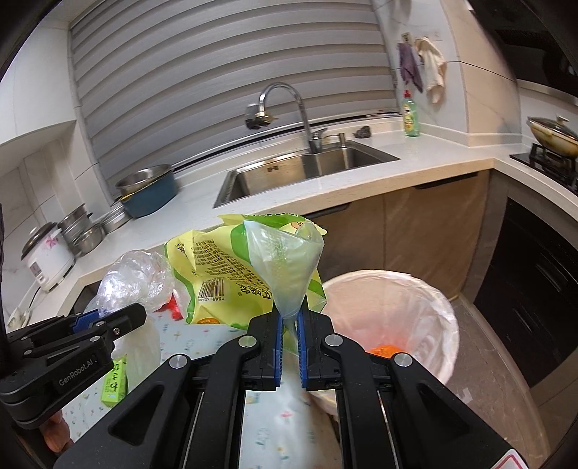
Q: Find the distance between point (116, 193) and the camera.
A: Point (116, 193) sits 96.6cm from the camera.
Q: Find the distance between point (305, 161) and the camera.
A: Point (305, 161) sits 92.7cm from the camera.
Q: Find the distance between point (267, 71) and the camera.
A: Point (267, 71) sits 79.6cm from the camera.
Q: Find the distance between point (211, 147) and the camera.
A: Point (211, 147) sits 95.8cm from the camera.
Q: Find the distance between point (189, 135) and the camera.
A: Point (189, 135) sits 90.4cm from the camera.
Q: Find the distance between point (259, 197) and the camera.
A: Point (259, 197) sits 56.6cm from the camera.
